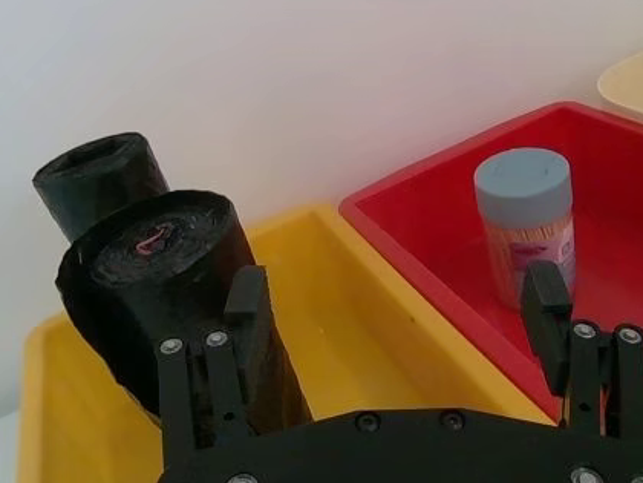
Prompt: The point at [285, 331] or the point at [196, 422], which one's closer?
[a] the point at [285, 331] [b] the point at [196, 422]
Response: b

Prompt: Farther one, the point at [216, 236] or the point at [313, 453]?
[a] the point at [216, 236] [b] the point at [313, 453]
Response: a

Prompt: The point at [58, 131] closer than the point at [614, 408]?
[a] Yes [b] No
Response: b

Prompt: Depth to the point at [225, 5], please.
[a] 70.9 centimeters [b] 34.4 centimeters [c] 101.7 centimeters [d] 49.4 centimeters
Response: b

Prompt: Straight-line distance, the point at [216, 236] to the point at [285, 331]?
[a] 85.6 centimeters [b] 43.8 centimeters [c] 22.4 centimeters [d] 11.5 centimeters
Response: c

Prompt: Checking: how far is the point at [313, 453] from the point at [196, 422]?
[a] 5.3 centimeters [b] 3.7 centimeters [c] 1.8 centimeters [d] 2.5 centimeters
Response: b

